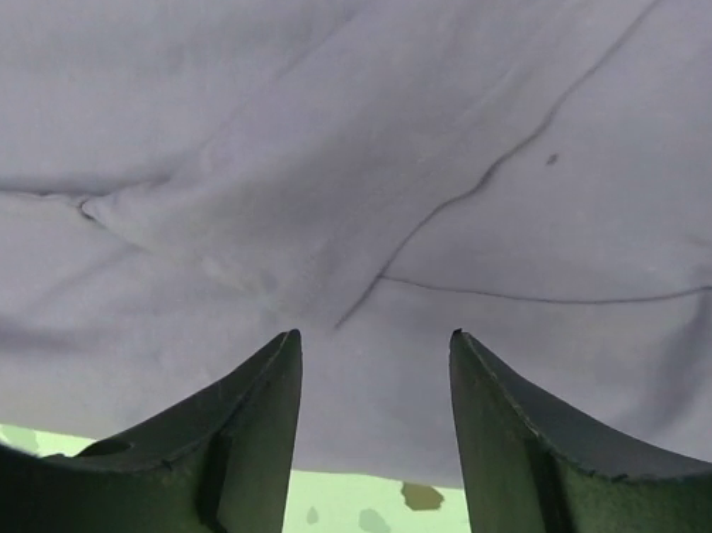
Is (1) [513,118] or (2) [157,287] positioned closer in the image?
(1) [513,118]

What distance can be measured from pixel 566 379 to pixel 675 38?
11.4 centimetres

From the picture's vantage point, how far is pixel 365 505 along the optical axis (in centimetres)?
22.5

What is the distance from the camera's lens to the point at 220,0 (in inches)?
6.88

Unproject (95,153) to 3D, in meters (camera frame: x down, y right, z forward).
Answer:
(-0.039, -0.091, 0.197)

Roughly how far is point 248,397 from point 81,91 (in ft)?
0.48

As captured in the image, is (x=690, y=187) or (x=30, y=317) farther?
(x=30, y=317)

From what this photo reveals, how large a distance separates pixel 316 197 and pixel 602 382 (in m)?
0.12

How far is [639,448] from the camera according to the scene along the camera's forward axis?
71 millimetres

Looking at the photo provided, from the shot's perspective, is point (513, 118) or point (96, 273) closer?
point (513, 118)

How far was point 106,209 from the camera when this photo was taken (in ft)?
0.67

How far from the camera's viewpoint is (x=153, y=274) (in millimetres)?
208

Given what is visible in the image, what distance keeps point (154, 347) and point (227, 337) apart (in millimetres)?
30

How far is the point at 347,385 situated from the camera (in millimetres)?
209

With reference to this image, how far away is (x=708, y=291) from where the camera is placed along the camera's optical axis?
176 millimetres

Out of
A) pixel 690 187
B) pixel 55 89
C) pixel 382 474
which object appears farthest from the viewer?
pixel 382 474

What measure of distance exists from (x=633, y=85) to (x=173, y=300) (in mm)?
171

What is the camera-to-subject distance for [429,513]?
0.22m

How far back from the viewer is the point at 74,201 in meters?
0.20

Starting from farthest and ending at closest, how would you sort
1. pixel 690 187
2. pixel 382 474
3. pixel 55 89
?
pixel 382 474, pixel 55 89, pixel 690 187

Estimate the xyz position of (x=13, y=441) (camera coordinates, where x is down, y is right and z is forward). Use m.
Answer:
(0.077, -0.150, 0.246)

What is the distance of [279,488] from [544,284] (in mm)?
112

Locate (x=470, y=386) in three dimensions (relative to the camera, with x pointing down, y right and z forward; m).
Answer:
(0.025, 0.024, 0.113)
